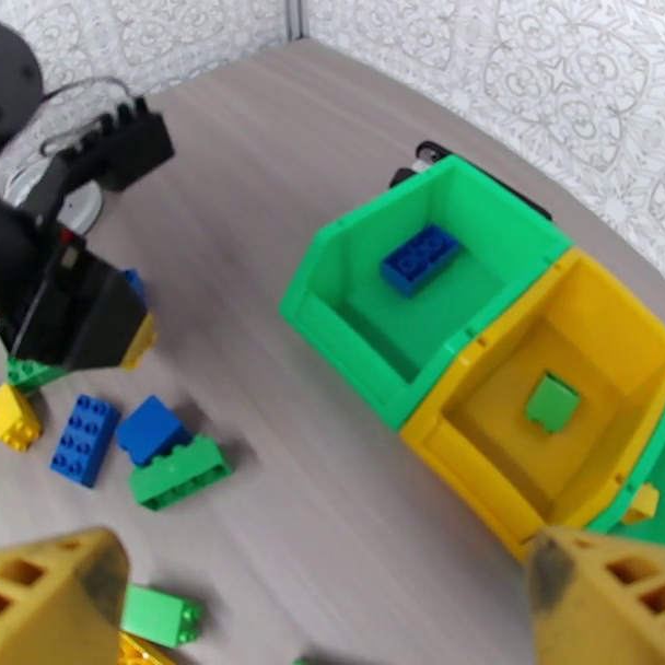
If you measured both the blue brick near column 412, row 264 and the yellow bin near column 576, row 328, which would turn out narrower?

blue brick

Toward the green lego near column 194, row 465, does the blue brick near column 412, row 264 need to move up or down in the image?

down

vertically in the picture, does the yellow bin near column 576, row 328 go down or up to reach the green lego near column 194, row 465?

down

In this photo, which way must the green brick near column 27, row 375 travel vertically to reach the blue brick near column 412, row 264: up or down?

up

